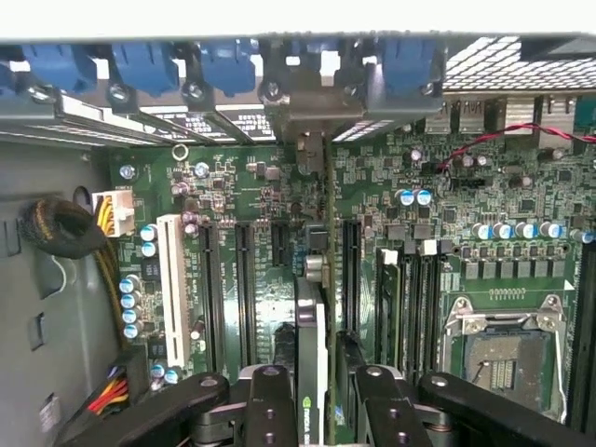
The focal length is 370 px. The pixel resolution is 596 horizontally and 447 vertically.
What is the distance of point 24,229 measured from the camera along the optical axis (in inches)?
5.76

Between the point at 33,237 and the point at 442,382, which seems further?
the point at 33,237

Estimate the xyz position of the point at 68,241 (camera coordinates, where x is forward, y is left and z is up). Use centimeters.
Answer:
(15.2, 9.5, -0.6)

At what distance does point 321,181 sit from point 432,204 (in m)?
0.065

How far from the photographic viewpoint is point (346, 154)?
20.6 cm

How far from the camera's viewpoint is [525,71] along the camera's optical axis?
5.34 inches

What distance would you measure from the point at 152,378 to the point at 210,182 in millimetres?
121

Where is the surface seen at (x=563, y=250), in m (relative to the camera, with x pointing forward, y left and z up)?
(0.215, -0.158, -0.013)

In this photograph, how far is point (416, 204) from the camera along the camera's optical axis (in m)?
0.210

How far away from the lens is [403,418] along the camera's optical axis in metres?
0.080

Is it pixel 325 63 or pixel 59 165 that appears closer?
pixel 325 63

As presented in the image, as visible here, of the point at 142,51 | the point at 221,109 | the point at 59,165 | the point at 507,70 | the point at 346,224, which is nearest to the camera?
the point at 142,51

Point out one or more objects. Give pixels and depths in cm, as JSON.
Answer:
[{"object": "CPU socket", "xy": [503, 354], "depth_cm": 22.2}, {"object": "green motherboard", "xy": [251, 186], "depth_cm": 20.7}, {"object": "gpu", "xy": [312, 335], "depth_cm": 13.1}, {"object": "blue latches", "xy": [223, 65], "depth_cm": 8.3}]

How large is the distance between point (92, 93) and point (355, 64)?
2.70 inches

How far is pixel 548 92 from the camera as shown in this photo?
0.168 metres

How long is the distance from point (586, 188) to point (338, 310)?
0.161 m

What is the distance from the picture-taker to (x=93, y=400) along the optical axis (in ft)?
0.585

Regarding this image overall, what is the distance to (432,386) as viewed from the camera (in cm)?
9.7
